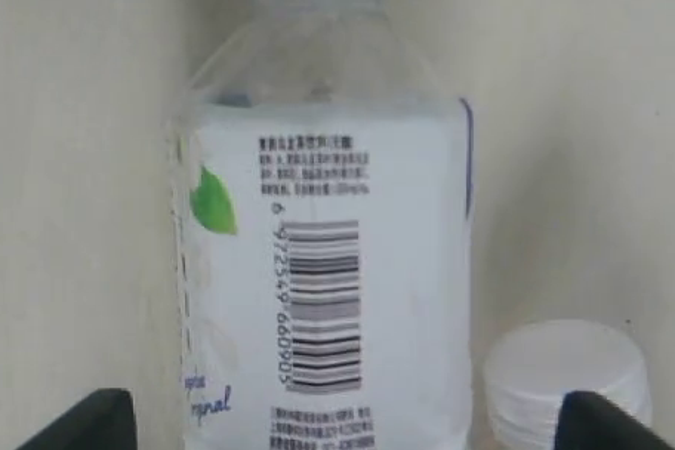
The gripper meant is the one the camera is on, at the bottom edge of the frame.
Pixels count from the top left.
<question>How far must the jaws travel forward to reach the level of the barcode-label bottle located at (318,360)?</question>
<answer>That'd be 0.014m.</answer>
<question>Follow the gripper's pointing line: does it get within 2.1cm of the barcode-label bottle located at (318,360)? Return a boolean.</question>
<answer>true</answer>
